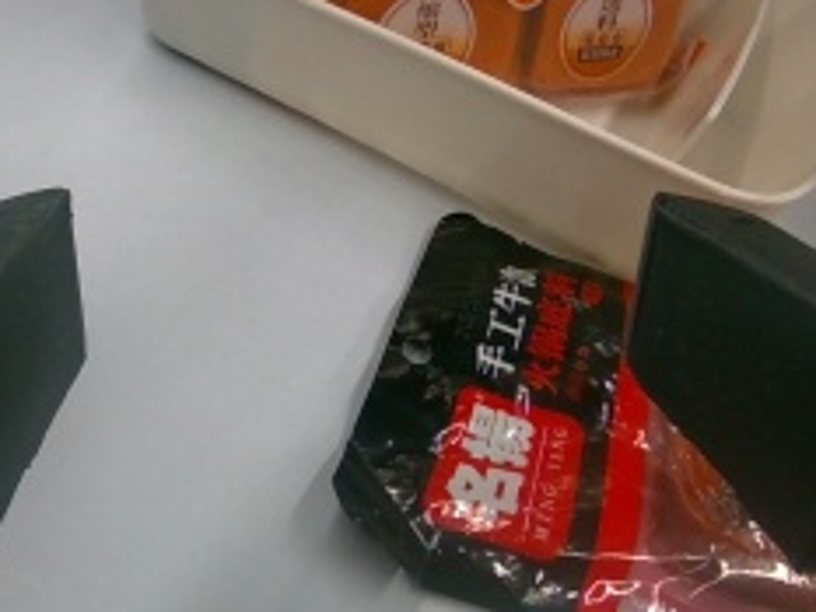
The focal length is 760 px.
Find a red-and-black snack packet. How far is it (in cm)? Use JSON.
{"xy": [492, 466], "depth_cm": 18.2}
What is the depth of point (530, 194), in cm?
22.3
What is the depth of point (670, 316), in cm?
9.7
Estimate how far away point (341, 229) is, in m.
0.235
